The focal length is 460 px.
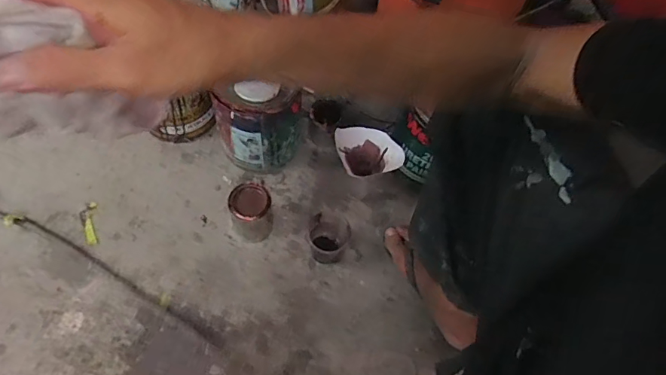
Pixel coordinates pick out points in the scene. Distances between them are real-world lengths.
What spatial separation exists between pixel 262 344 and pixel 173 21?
2.092ft

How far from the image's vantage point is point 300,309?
826 millimetres

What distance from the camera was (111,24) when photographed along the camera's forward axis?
0.262m

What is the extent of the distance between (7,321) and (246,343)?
39.9 cm

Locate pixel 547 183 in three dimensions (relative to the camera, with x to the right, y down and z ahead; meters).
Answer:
(0.235, -0.005, 0.504)

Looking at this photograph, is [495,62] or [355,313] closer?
[495,62]

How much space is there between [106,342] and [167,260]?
16.5cm

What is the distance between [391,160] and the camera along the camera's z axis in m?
0.846

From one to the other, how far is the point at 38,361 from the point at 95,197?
300 mm

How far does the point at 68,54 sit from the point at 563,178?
470 millimetres

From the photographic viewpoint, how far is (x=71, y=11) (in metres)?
0.259

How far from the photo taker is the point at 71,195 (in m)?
0.888

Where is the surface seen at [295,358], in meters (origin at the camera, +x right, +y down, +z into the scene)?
(-0.064, 0.293, 0.785)

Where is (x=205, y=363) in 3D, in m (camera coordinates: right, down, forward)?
(-0.212, 0.292, 0.764)

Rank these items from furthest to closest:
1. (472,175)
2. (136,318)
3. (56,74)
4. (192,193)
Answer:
(192,193)
(136,318)
(472,175)
(56,74)

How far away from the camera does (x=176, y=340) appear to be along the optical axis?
77.7cm

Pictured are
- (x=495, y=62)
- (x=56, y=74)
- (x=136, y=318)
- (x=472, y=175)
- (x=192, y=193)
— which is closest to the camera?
(x=56, y=74)

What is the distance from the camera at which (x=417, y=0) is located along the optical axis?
853 millimetres

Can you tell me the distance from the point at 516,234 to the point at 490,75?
0.729ft

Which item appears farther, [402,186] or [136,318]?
[402,186]

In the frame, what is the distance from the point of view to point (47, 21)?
0.823ft

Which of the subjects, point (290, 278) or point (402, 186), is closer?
point (290, 278)

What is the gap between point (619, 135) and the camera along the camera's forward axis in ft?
1.533
